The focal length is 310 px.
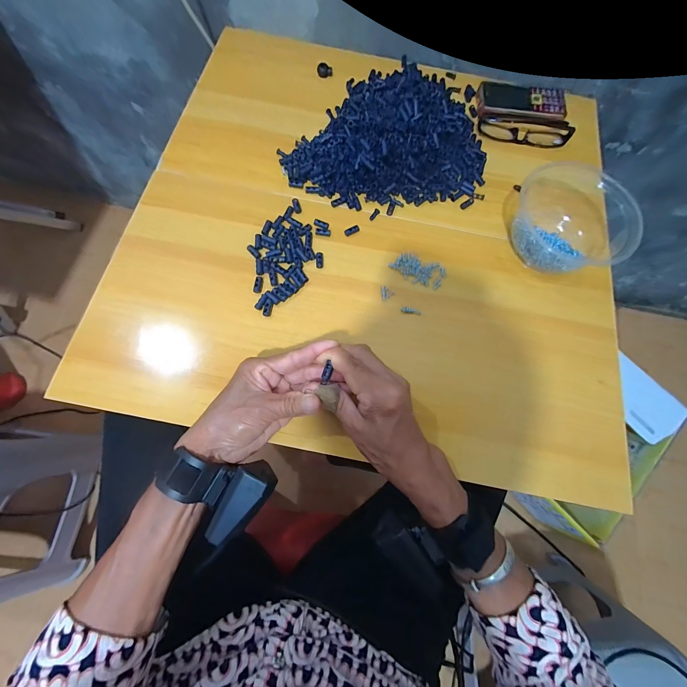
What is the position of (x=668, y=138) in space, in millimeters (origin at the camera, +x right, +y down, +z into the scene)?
(556, -351, 524)

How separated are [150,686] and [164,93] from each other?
2.958 ft

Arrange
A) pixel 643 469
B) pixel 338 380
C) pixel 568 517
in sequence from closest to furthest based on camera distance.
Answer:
pixel 338 380 < pixel 568 517 < pixel 643 469

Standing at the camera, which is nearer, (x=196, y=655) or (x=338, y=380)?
(x=338, y=380)

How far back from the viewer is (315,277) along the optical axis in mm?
362

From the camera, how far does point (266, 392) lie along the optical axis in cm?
27.0

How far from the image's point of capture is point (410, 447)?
25.4 centimetres

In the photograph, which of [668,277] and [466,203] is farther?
[668,277]

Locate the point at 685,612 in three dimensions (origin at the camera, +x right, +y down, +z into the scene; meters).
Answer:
(0.853, 0.670, 0.763)

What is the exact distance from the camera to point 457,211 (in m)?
0.404

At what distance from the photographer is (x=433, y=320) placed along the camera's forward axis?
34.7cm

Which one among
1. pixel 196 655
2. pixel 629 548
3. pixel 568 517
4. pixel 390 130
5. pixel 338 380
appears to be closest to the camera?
pixel 338 380

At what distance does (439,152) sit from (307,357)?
332 mm

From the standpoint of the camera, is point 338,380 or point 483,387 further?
point 483,387

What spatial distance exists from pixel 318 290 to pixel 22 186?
1.176m

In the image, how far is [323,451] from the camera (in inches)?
12.54

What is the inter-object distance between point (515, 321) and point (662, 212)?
59.6 cm

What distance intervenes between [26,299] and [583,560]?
1629mm

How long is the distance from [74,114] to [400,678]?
3.710ft

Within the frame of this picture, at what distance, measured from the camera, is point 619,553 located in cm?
76.9

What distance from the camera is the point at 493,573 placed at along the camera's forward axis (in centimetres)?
24.8

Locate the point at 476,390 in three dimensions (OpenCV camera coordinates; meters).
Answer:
(0.142, 0.050, 0.327)

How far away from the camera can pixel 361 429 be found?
0.254 meters
